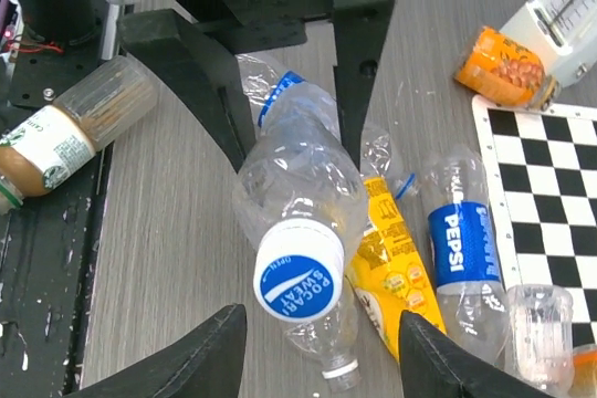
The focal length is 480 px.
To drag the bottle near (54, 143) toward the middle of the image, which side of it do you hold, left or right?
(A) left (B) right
B

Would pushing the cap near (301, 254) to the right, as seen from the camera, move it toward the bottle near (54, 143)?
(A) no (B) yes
A

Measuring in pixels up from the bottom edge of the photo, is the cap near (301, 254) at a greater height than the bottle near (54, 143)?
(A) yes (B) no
B

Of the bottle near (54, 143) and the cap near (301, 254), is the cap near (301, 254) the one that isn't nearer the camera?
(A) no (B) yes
A

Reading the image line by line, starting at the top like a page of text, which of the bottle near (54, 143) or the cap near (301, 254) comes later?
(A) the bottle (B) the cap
B

